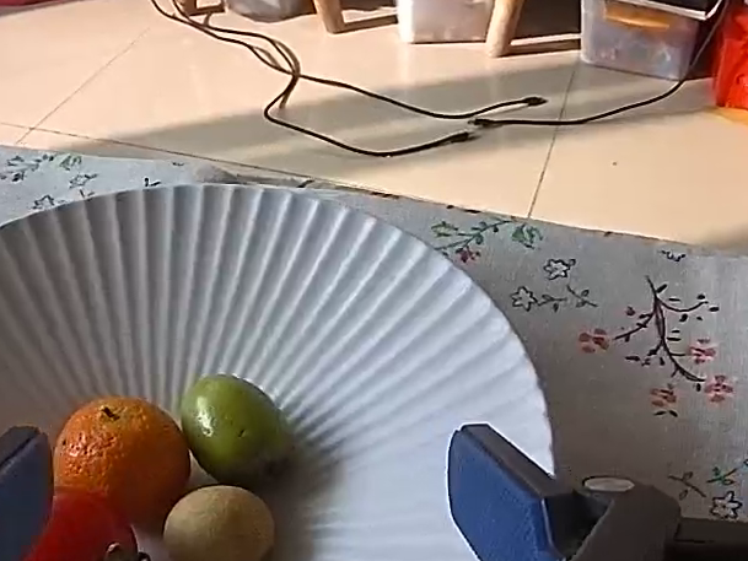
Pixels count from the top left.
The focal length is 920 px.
<question>with the white ribbed plate near x=144, y=290 as reference, is the green fruit near x=240, y=440 up or down in the image
Options: up | down</question>
<answer>down</answer>
<question>Is the green fruit near x=240, y=440 under 0.6 in across?
Options: Yes | No</question>
<answer>No</answer>
<question>answer left or right: which way must the white ribbed plate near x=144, y=290 move to be horizontally centred in the image?
Options: left | right</question>
<answer>right</answer>
